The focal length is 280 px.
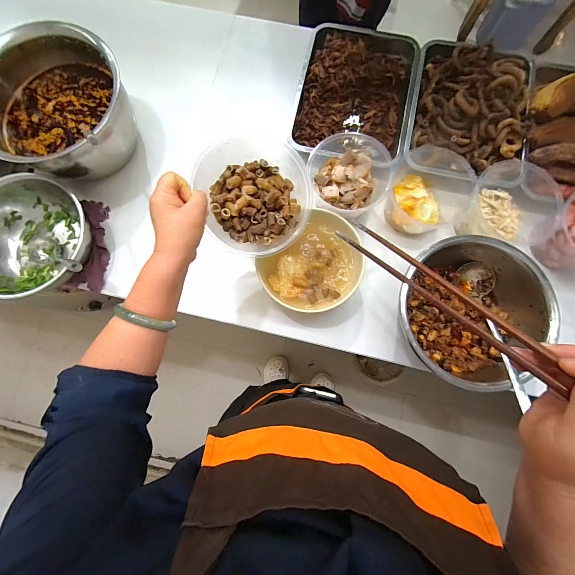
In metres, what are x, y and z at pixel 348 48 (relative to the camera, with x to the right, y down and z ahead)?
(0.146, -0.569, 0.656)

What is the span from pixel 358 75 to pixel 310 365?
1.122m

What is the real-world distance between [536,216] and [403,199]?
0.328m

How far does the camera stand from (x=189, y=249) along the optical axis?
347 mm

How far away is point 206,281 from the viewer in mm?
576

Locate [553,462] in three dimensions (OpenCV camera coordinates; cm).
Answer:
(21.3, 14.1, 22.1)

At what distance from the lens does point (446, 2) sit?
170.2 centimetres

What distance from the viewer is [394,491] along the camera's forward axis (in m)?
0.214

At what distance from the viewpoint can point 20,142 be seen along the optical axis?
582mm

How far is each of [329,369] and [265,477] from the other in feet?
3.892

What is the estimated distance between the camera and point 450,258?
580 mm

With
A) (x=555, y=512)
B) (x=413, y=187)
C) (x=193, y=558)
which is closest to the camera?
(x=193, y=558)

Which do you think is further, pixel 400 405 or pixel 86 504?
pixel 400 405

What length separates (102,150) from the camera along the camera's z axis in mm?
583

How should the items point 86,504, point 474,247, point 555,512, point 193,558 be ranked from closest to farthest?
1. point 193,558
2. point 86,504
3. point 555,512
4. point 474,247

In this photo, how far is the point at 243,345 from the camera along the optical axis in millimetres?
1396

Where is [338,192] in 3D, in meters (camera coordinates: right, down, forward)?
(0.108, -0.203, 0.588)

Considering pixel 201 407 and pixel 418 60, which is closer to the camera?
pixel 418 60

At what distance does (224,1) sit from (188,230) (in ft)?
7.182

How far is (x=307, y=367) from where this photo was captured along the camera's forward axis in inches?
53.02

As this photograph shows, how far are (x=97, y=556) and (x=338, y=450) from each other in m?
0.173

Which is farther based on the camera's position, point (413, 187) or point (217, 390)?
point (217, 390)
